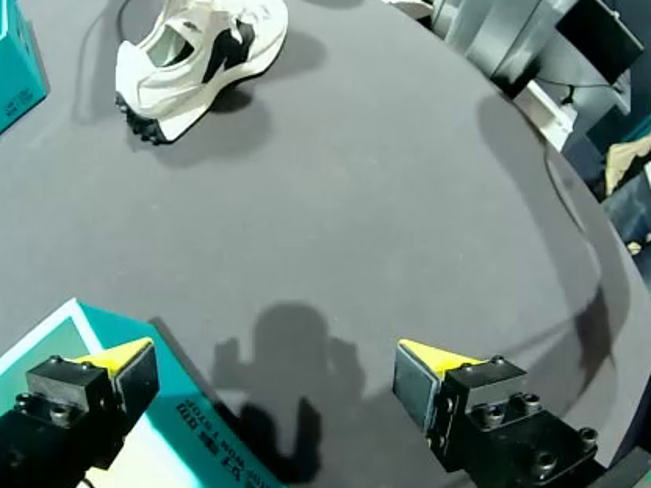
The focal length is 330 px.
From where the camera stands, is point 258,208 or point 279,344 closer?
point 279,344

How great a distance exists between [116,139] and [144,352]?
345 millimetres

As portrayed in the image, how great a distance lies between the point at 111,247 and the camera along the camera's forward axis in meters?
0.290

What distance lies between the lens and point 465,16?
0.635 metres

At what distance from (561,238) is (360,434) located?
37.4 cm

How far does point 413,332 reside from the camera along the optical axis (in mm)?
317

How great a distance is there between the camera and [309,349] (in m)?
0.296

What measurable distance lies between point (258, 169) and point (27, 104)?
0.390 metres

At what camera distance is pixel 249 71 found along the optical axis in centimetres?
37.6

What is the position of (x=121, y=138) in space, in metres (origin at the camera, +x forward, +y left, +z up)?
(0.331, 0.245, 0.127)

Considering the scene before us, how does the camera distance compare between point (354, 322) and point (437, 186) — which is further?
point (437, 186)

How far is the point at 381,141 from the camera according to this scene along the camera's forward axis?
385 millimetres

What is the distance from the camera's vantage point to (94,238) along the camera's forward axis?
289 millimetres

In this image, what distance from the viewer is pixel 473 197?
382 mm

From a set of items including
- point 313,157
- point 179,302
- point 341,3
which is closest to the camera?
point 179,302

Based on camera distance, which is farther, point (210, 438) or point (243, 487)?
point (210, 438)

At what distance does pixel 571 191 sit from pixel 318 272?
0.439 metres

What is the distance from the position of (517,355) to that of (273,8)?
571mm

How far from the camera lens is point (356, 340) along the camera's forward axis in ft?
1.002

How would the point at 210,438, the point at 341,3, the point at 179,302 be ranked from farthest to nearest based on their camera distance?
1. the point at 341,3
2. the point at 179,302
3. the point at 210,438

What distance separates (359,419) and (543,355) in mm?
247

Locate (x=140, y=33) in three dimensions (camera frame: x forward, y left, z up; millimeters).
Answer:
(395, 294, 342)

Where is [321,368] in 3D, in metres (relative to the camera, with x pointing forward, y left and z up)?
(0.292, 0.002, -0.115)
